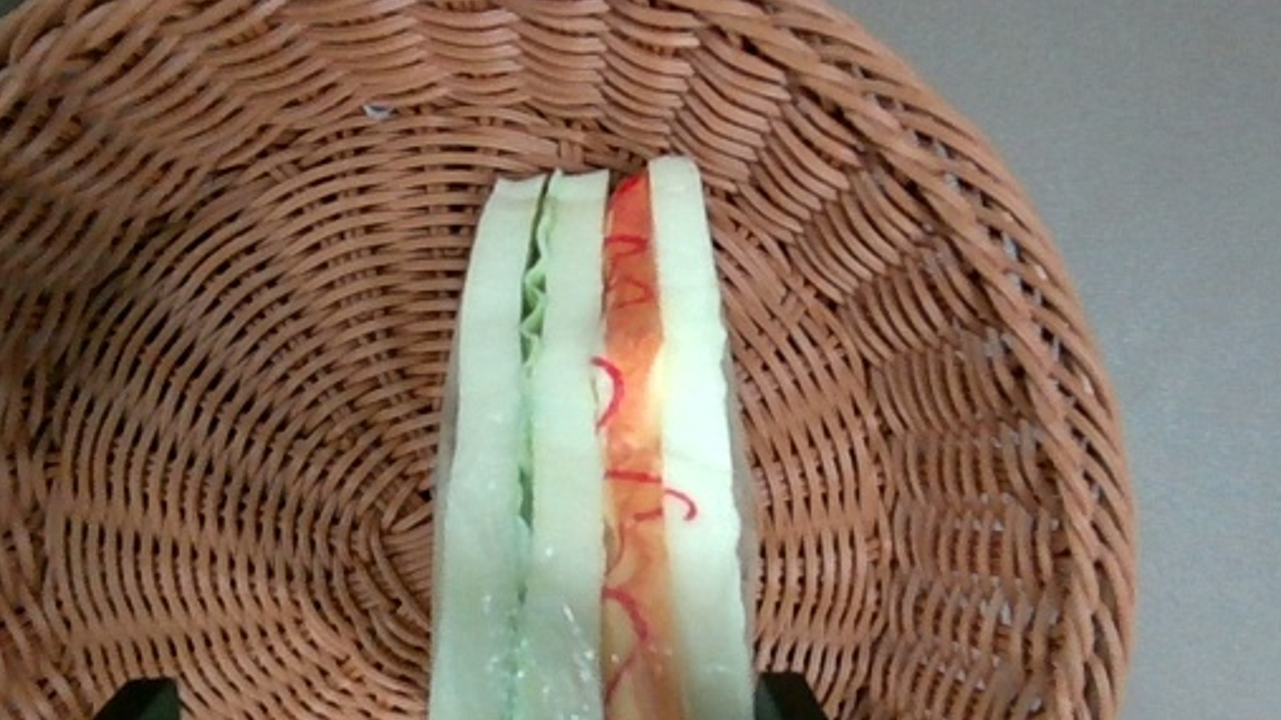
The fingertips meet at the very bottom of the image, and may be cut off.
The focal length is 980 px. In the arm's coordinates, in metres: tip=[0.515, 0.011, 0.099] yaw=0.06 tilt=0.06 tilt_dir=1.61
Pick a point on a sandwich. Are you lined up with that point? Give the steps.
Sandwich: pixel (602, 600)
Where the gripper would land: (533, 695)
Gap right in the image ≈ 0.012 m
Gap up in the image ≈ 0.018 m
Image right, in the arm's axes = (cos(yaw), sin(yaw)) = (cos(0.06), sin(0.06)) = (0.998, 0.060)
Image up, in the arm's axes = (-sin(yaw), cos(yaw)) = (-0.060, 0.998)
Move = gap right × image right + gap up × image up = 0.012 × (0.998, 0.060) + 0.018 × (-0.060, 0.998) = (0.011, 0.019) m
Target = tip + move = (0.515, 0.011) + (0.011, 0.019) = (0.526, 0.030) m
Length of the move = √(0.011² + 0.019²) = 0.022 m
Lined up (within 0.02 m)? 0.022 ≥ 0.02, so no
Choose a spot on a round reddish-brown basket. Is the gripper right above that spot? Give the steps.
Round reddish-brown basket: pixel (170, 319)
Where the gripper would land: (533, 695)
Gap right in the image ≈ -0.094 m
Gap up in the image ≈ 0.061 m
Image right, in the arm's axes = (cos(yaw), sin(yaw)) = (cos(0.06), sin(0.06)) = (0.998, 0.060)
Image up, in the arm's axes = (-sin(yaw), cos(yaw)) = (-0.060, 0.998)
Move = gap right × image right + gap up × image up = -0.094 × (0.998, 0.060) + 0.061 × (-0.060, 0.998) = (-0.097, 0.055) m
Target = tip + move = (0.515, 0.011) + (-0.097, 0.055) = (0.418, 0.066) m
Length of the move = √((-0.097)² + 0.055²) = 0.112 m
Lined up (within 0.02 m)? 0.112 ≥ 0.02, so no
